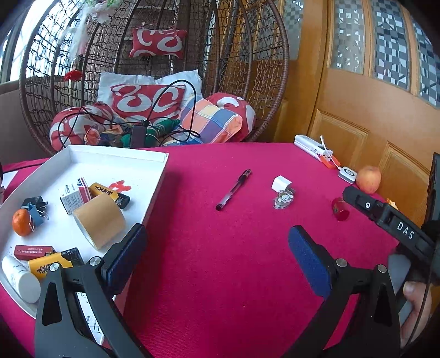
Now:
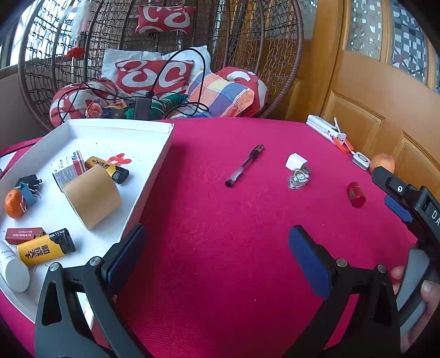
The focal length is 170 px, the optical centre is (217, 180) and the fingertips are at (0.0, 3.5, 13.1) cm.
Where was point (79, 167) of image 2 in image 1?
[84, 192]
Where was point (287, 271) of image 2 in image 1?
[273, 280]
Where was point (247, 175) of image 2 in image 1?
[236, 199]
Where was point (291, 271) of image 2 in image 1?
[276, 280]
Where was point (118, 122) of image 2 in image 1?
[117, 150]
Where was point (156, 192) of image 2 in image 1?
[155, 216]
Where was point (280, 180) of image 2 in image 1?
[266, 202]
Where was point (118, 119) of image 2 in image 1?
[117, 148]
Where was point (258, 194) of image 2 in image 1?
[245, 216]
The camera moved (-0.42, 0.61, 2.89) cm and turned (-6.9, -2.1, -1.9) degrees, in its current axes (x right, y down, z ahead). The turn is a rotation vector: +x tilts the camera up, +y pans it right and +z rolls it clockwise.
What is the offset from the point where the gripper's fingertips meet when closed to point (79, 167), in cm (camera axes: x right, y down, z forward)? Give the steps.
Same point in image 1: (84, 192)
Lens distortion: too large to triangulate
Estimated depth ≈ 16.1 cm
Right of the camera ≈ -17.5 cm
Down from the camera ≈ -1.7 cm
Offset = (right, down, depth) - fingertips = (-17.5, -1.7, 16.1) - (0.0, 3.5, 13.1) = (-17.5, -5.2, 3.0) cm
Between the fingers? no
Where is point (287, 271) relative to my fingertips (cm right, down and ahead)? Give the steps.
Same point in image 1: (273, 280)
Lens distortion: too large to triangulate
Estimated depth ≈ 13.7 cm
Right of the camera ≈ 6.8 cm
Down from the camera ≈ 8.8 cm
Offset = (right, down, depth) - fingertips = (6.8, 8.8, 13.7) - (0.0, 3.5, 13.1) = (6.8, 5.3, 0.6) cm
Between the fingers? no
